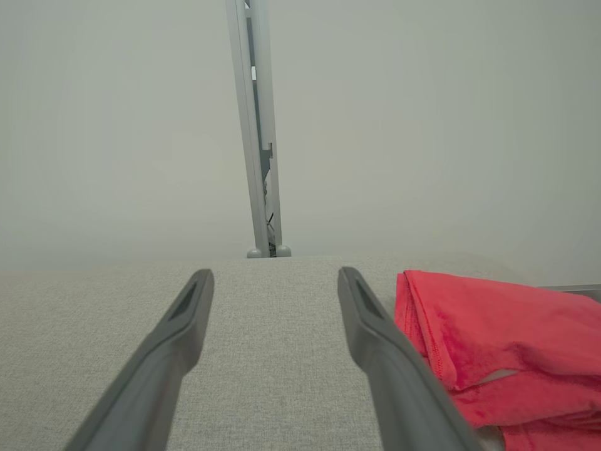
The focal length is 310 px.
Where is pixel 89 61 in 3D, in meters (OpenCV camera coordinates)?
(-0.443, -0.348, 0.625)

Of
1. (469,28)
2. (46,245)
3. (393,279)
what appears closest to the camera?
(393,279)

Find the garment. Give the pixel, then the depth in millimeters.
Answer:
(528, 351), 223 millimeters

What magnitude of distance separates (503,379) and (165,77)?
74.1 centimetres

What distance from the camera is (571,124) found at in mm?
712

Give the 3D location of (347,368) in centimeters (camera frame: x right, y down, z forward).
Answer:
(4.3, 13.2, 28.4)

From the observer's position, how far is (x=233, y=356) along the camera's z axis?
0.968 ft

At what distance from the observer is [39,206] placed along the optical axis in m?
0.721

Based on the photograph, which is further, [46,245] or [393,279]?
[46,245]

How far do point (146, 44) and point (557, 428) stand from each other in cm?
82.5

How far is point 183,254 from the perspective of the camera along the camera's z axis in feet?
2.597

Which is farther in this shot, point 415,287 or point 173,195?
point 173,195

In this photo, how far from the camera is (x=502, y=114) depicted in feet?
2.308

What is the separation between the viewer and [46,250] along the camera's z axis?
30.03 inches

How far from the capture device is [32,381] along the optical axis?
0.263 meters

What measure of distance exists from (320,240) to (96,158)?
57.7 centimetres

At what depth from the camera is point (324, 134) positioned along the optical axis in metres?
0.716

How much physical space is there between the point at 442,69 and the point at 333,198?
0.338 m
